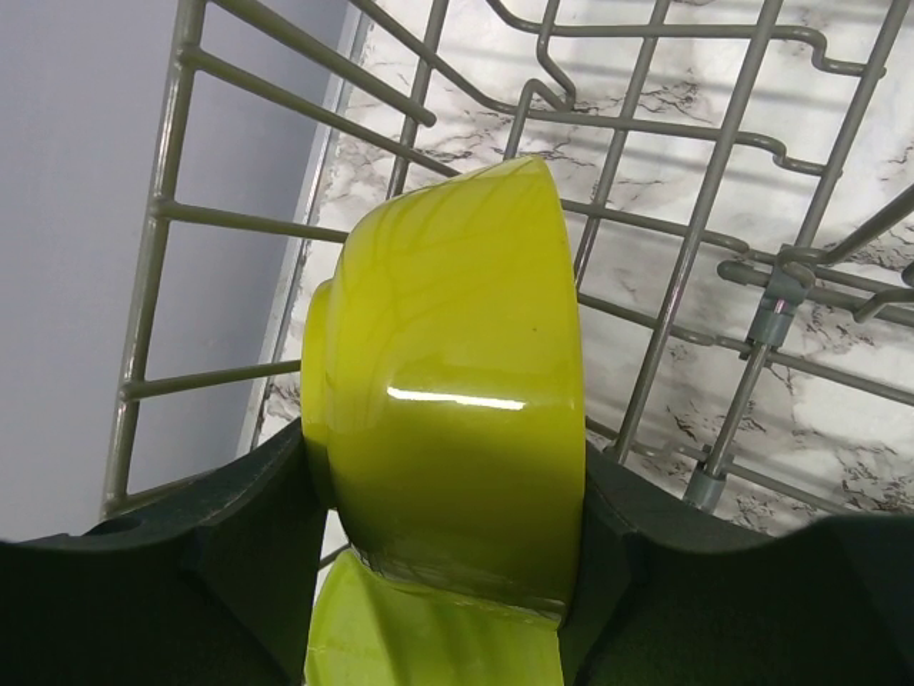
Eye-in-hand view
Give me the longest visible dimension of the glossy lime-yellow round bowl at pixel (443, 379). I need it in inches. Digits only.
3.1
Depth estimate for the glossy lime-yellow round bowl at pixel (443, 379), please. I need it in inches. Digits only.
3.6
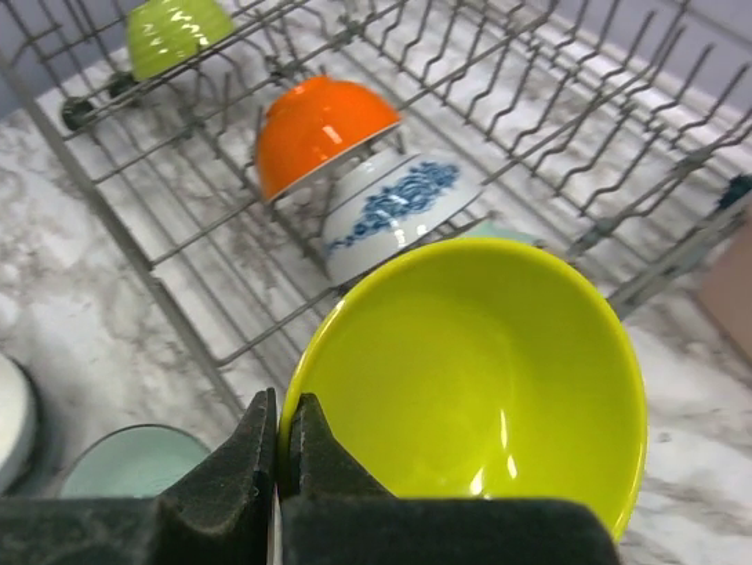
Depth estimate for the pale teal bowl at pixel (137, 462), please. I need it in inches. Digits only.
13.2
